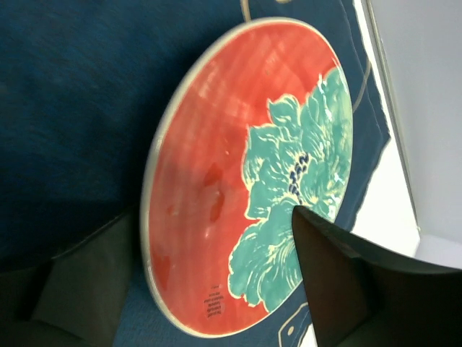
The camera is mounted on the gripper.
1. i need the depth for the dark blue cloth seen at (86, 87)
11.8cm
